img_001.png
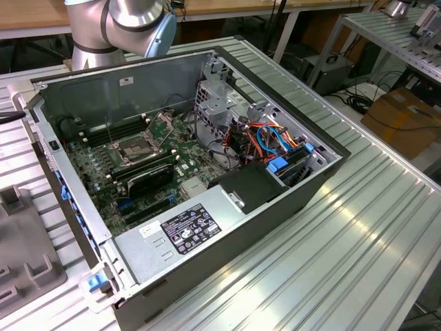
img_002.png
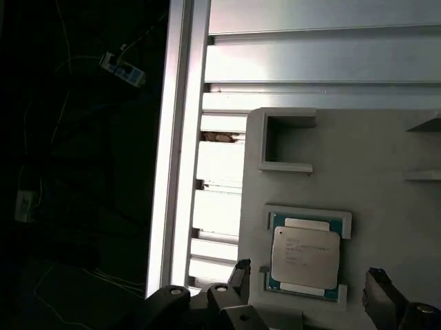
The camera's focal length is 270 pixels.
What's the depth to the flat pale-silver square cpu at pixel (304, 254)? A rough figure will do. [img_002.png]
Depth: 181 mm.

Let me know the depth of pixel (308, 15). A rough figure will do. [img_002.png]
204 mm from the camera.

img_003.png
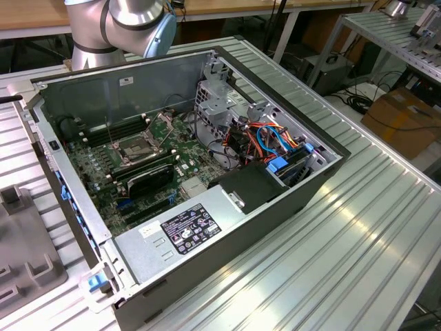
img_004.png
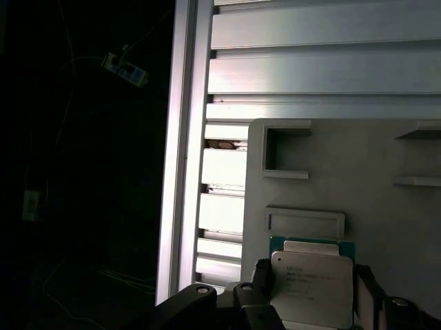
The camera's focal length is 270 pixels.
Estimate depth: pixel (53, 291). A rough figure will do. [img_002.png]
Roughly 1257 mm from the viewpoint.

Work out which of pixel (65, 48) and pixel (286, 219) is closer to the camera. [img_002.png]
Pixel (286, 219) is closest.

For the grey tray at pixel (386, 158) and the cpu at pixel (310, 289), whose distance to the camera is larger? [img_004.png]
The farther one is the grey tray.

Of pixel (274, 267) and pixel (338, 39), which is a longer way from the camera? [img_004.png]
Pixel (338, 39) is farther.

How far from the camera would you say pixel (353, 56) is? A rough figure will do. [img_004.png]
Close to 209 mm.

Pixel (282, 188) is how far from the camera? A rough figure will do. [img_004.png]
217 mm or so.

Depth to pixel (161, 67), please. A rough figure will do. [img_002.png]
About 1131 mm.

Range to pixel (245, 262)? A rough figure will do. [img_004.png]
225 mm or so.

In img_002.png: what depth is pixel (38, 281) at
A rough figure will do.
Roughly 1278 mm.

